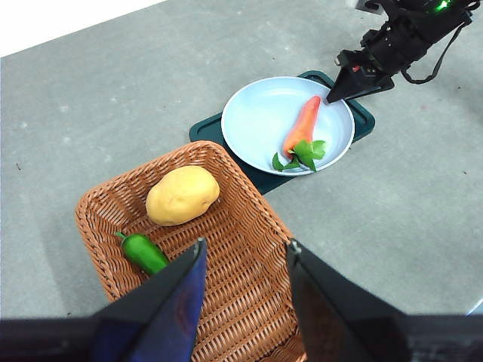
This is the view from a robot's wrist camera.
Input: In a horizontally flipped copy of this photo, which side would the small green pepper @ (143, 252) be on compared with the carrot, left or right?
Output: Right.
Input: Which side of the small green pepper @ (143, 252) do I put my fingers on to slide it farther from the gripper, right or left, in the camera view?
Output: Right.
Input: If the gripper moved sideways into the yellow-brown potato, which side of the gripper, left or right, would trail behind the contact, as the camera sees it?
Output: Right.
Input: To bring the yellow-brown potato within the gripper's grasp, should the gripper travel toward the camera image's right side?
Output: No.
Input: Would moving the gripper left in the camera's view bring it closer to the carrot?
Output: No.
